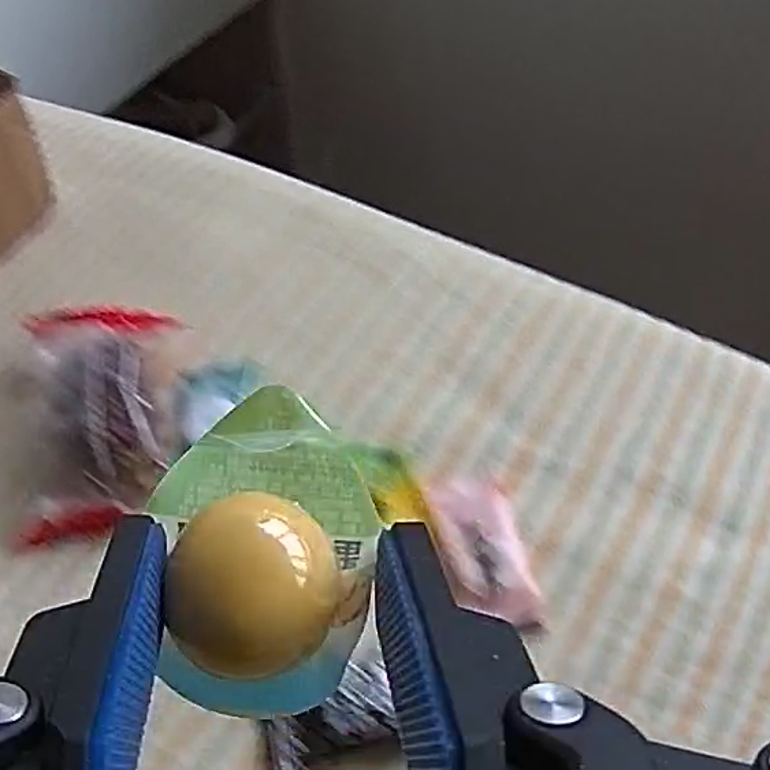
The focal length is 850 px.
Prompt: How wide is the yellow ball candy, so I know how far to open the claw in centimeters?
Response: Approx. 2.5 cm

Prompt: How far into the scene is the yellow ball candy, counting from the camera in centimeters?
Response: Approx. 11.0 cm

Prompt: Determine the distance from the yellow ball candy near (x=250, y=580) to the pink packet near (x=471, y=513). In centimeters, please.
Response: Approx. 13.4 cm

